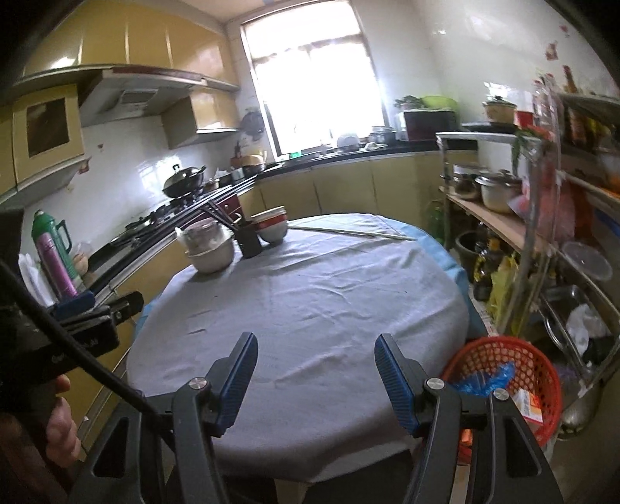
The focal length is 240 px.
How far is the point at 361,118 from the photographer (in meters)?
1.89

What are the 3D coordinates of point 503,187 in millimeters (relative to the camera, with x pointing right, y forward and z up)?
(676, 609, 309)

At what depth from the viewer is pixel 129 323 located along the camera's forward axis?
63.0cm

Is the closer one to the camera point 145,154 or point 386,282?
point 386,282

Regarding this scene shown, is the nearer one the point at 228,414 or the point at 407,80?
the point at 228,414

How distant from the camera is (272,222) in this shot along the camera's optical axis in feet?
2.45

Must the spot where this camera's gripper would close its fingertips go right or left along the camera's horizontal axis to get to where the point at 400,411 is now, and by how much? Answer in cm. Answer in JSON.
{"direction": "right", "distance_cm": 3.2}

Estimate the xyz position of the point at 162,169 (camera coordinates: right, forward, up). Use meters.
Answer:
(-1.141, 1.405, 0.786)

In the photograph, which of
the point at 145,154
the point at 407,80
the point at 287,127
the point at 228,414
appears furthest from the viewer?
the point at 287,127

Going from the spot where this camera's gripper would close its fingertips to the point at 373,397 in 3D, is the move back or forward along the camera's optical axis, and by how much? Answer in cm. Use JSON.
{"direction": "forward", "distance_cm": 14.6}

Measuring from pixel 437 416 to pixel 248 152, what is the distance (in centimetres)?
248.8

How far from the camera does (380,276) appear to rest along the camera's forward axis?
506 mm

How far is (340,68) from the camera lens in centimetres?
161.5

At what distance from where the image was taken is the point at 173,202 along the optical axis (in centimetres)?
129.0

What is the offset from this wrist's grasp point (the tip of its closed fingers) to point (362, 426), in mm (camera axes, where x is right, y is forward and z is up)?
(59, 118, -153)

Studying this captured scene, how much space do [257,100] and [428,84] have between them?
1651 millimetres

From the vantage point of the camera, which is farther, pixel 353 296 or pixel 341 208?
pixel 341 208

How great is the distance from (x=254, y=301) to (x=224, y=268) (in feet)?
0.89

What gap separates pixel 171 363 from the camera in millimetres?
405

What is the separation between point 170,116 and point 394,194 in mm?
1836

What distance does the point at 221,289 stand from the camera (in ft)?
2.04

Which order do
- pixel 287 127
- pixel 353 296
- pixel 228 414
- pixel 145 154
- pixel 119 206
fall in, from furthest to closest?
pixel 287 127
pixel 145 154
pixel 119 206
pixel 353 296
pixel 228 414

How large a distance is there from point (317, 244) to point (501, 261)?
0.71 m

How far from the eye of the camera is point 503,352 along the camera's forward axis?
0.33 m

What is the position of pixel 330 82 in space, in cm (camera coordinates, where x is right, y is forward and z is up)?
(16.0, 171.1, 180.1)

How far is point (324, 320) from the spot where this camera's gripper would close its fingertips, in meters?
0.31

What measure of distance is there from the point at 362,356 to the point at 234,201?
1330 mm
